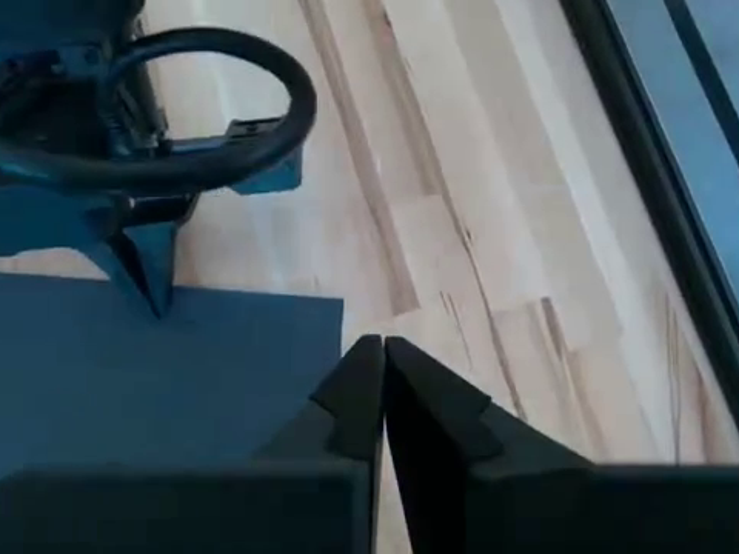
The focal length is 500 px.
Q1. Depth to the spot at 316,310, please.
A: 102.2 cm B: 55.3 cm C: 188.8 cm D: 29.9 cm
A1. D: 29.9 cm

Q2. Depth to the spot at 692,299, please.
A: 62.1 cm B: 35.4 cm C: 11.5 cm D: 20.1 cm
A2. B: 35.4 cm

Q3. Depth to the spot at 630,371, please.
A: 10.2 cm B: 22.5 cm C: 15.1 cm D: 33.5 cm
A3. D: 33.5 cm

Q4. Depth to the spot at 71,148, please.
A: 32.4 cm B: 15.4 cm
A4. B: 15.4 cm

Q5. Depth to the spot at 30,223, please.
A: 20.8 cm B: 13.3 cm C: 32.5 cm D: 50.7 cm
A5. A: 20.8 cm

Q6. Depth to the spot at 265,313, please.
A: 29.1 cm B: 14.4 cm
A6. A: 29.1 cm

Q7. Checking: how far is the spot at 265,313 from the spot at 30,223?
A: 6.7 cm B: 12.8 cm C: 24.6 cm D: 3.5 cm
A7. B: 12.8 cm

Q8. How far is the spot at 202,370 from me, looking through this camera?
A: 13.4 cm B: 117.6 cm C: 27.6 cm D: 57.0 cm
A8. C: 27.6 cm

